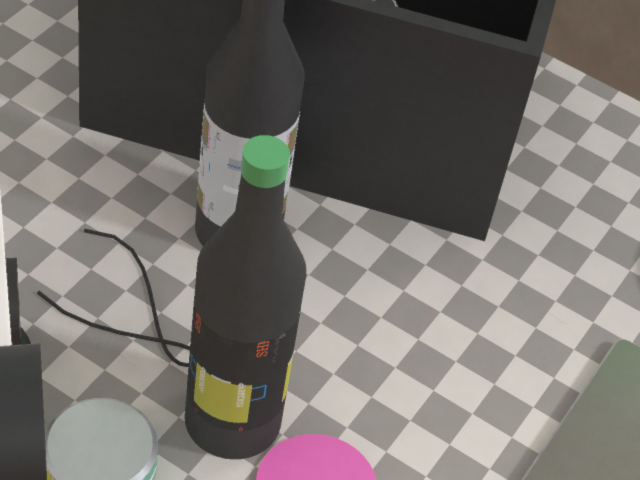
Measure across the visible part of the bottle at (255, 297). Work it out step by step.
Physical size ≈ 7.4 cm
Edge pixels: (195, 290), (301, 303)
Size in the image = √((301 - 195)² + (303 - 290)²) = 107 px
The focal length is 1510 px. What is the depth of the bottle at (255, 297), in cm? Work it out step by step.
Distance = focal length × physical size / size in the image = 1510 × 7.4 / 107 = 104.4 cm
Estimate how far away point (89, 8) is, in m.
1.26
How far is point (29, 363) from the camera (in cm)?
62.1
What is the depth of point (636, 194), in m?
1.39
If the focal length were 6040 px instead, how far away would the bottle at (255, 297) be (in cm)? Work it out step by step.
Distance = focal length × physical size / size in the image = 6040 × 7.4 / 107 = 417.7 cm
